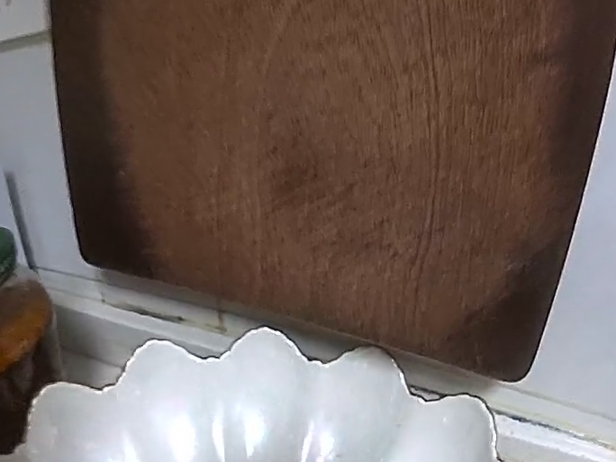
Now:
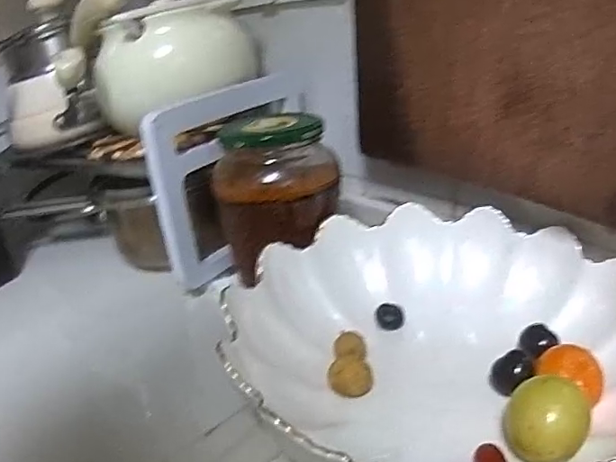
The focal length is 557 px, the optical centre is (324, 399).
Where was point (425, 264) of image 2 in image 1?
[186, 438]
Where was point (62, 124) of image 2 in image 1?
out of view
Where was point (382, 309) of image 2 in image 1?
out of view
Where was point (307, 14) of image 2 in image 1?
[7, 61]
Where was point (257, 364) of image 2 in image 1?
out of view
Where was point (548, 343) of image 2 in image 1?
out of view
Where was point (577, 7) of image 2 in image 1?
[404, 20]
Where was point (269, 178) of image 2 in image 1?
out of view
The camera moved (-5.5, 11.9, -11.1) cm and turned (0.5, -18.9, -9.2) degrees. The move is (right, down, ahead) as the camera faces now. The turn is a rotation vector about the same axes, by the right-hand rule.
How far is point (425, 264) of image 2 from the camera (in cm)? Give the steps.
Match in image 1: (186, 438)
Lens distortion: small
Without the rotation = (186, 438) rotated by (-0.5, 18.9, 9.2) degrees = (367, 434)
Parallax in y = 434 − 264 = 170 px
Pixels from centre = 434 − 399 = 35 px
Depth = (focal length × move down − pixels from centre × move ahead) / parallax = (557 × 11.9 − 35 × (-11.1)) / 170 = (6628.3 − (-388.5)) / 170 = 7016.8 / 170 = 41.3 cm
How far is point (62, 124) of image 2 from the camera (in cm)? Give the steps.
Match in image 1: out of view, so can't triangulate
Depth by eye ≈ 49.5 cm
